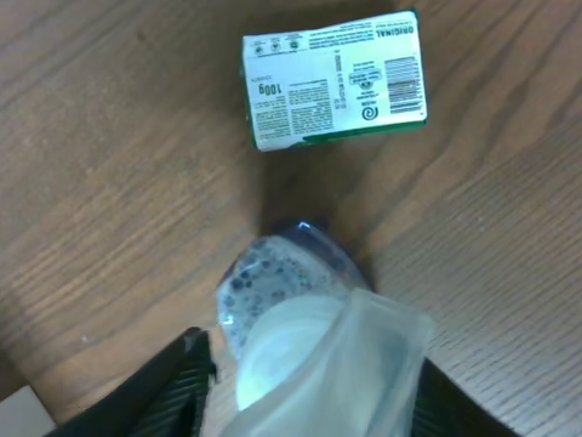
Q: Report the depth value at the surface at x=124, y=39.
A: 22.4 cm
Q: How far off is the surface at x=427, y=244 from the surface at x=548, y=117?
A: 9.3 cm
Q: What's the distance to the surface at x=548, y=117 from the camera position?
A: 20.9 cm
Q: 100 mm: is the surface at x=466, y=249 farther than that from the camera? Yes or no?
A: Yes
